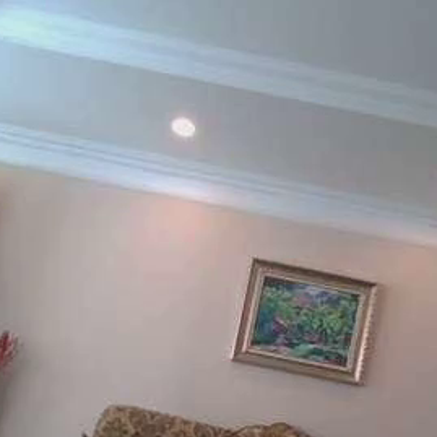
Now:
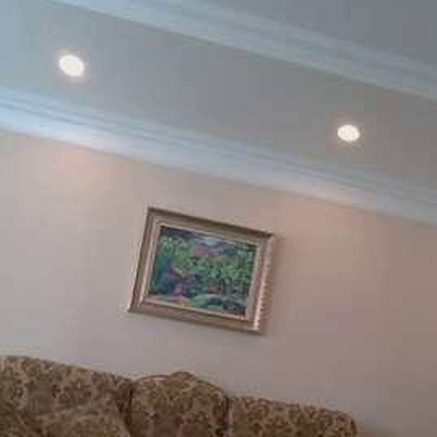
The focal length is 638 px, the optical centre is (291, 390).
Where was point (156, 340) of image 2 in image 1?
[258, 390]
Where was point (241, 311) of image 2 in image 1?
[342, 361]
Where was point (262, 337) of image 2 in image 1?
[363, 388]
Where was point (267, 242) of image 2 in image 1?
[370, 292]
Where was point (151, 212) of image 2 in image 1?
[256, 262]
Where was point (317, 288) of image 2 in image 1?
[422, 339]
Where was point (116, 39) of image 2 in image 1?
[225, 104]
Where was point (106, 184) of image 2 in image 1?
[214, 236]
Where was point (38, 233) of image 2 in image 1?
[149, 285]
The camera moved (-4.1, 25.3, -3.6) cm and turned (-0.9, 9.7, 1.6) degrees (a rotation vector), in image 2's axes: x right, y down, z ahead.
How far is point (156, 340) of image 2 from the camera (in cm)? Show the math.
Match in image 1: (258, 390)
Lens distortion: small
With the camera's turn undone = (258, 390) rotated by (0.9, -9.7, -1.6) degrees = (148, 382)
Shift in y = 382 - 340 = 42 px
Pixels from centre = 382 - 390 = -8 px
Depth = (focal length * move down - pixels from centre * move ahead) / shift = (638 * 25.3 - (-8) * (-3.6)) / 42 = (16141.4 - 28.8) / 42 = 16112.6 / 42 = 383.6 cm
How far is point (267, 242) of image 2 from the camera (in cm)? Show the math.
Match in image 1: (370, 292)
Lens distortion: small
With the camera's turn undone = (370, 292) rotated by (0.9, -9.7, -1.6) degrees = (259, 282)
Shift in y = 282 - 242 = 40 px
Pixels from centre = 282 - 390 = -108 px
Depth = (focal length * move down - pixels from centre * move ahead) / shift = (638 * 25.3 - (-108) * (-3.6)) / 40 = (16141.4 - 388.8) / 40 = 15752.6 / 40 = 393.8 cm
